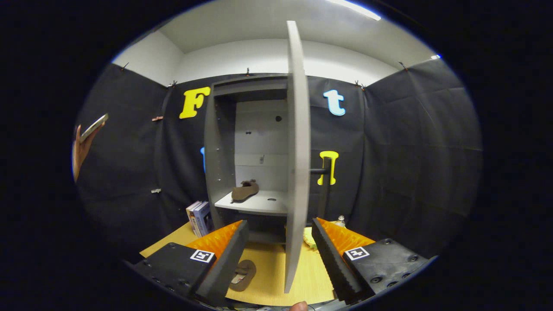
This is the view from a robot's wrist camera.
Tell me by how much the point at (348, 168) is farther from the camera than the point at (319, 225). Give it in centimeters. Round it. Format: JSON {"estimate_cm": 89}
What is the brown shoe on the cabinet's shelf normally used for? It is worn on the foot to protect it while walking.
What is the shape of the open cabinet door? A tall, flat rectangle
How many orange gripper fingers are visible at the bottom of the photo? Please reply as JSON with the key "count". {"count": 2}
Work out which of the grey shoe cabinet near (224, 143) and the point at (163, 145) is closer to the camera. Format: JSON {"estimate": "grey shoe cabinet near (224, 143)"}
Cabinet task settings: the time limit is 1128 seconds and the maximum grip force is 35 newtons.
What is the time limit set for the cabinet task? 1128 seconds
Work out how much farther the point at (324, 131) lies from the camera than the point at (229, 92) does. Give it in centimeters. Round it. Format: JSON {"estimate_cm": 47}
